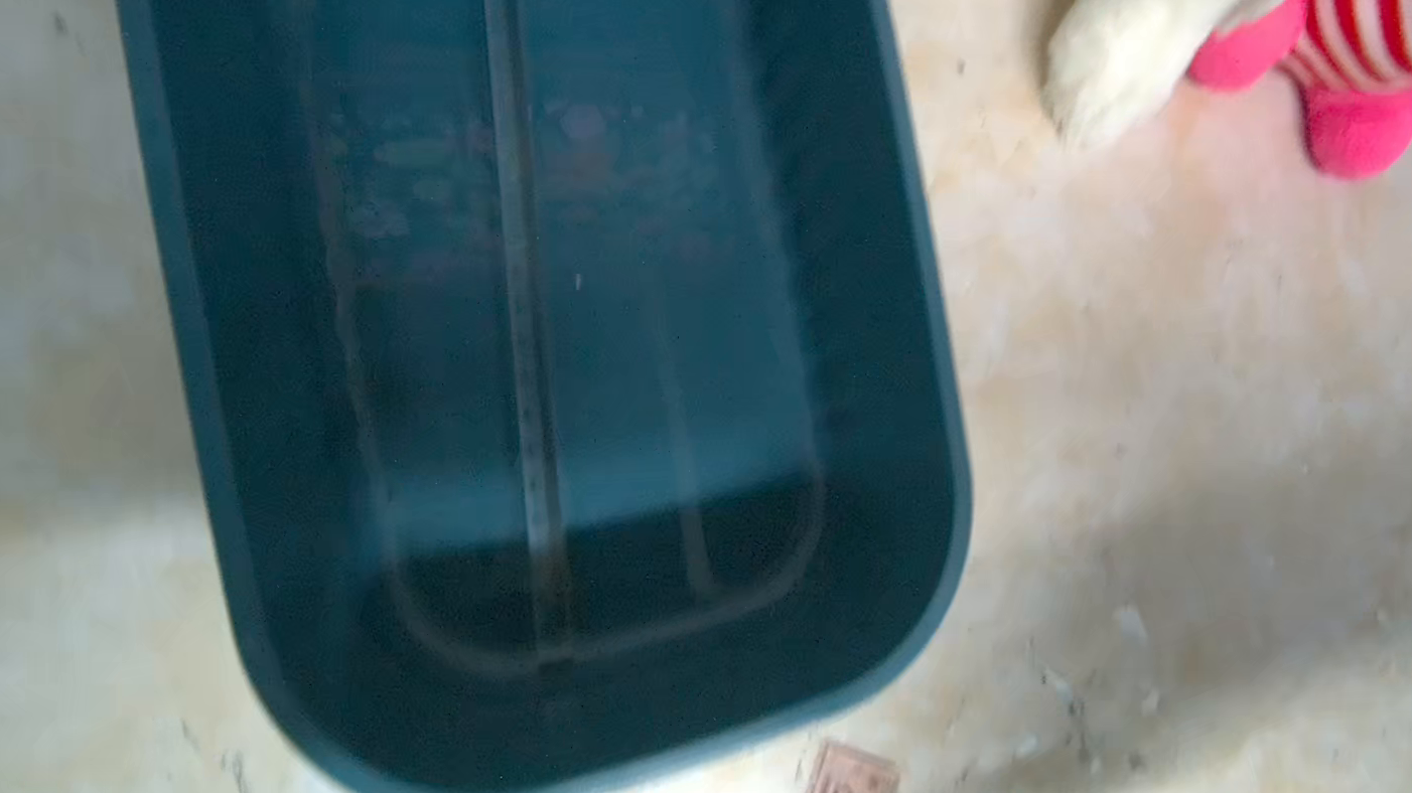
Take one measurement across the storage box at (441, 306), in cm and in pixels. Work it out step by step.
Actual span ≈ 16.1 cm
Opposite edges: (179, 353), (927, 221)
Apparent span = √((927 - 179)² + (353 - 221)²) = 760 px
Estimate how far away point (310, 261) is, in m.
0.187
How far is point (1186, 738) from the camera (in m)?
0.273
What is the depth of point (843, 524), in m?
0.213
